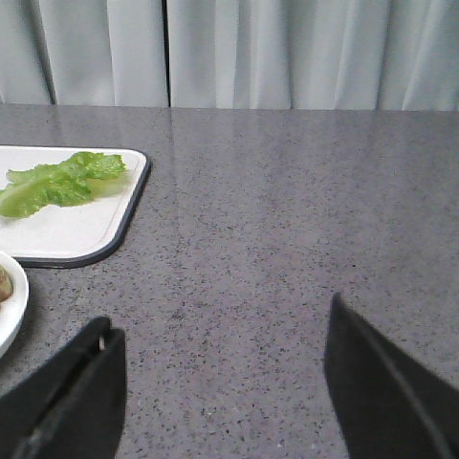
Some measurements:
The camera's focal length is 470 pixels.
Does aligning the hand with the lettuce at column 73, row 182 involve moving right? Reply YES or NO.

NO

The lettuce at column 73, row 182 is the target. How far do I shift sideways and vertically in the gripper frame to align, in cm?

left by 15.8 centimeters, down by 7.2 centimeters

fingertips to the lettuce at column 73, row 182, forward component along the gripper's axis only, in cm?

roughly 39.4 centimeters

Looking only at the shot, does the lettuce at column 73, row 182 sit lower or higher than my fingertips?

higher

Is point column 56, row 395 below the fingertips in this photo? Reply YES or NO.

YES

